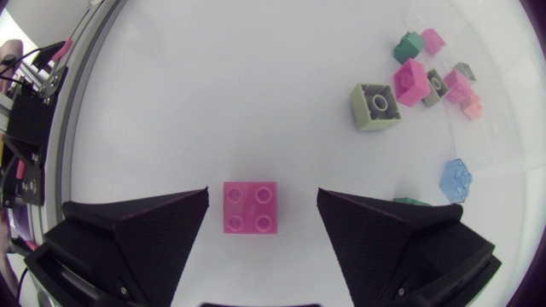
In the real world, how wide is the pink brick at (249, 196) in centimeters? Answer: 3.0cm
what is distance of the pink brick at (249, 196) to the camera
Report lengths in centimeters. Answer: 10.9cm
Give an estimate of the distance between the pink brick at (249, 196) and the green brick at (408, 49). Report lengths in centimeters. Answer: 20.0cm
